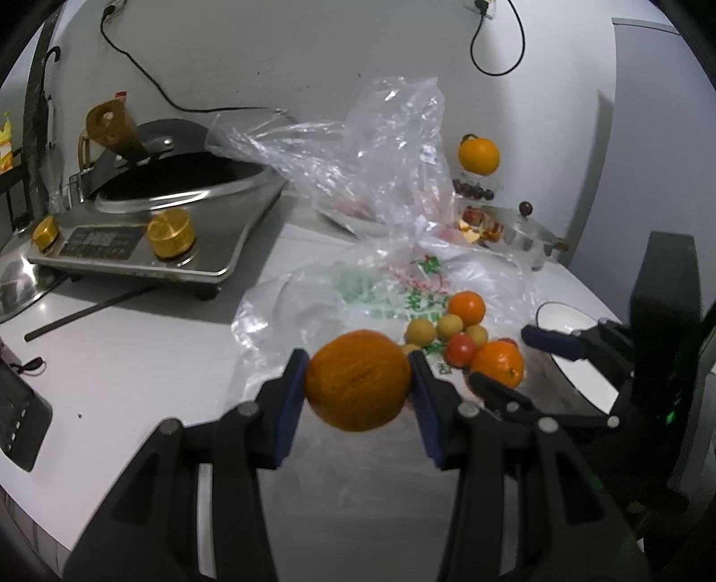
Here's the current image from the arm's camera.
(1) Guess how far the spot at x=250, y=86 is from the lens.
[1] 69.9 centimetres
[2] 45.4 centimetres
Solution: 2
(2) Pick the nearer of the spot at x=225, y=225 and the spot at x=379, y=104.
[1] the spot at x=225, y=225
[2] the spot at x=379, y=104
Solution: 1
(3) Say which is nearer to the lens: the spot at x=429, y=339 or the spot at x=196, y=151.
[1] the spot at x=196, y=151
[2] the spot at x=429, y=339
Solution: 2
